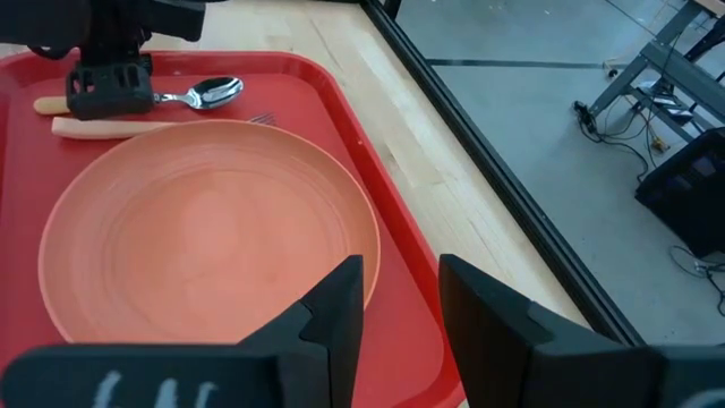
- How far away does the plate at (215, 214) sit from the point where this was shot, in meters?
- Around 0.321 meters.
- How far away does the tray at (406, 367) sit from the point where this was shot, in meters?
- Around 0.292 meters.
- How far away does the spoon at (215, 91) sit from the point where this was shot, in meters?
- Around 0.392 meters.
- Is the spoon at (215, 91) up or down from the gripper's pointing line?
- Up.
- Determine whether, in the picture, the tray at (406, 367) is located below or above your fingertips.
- Below.
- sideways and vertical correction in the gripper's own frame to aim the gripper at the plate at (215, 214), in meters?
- Left 0.142 meters / down 0.065 meters.
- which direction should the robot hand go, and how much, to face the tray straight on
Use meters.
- Right 0.023 meters / down 0.169 meters.
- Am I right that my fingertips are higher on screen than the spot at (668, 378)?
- Yes.
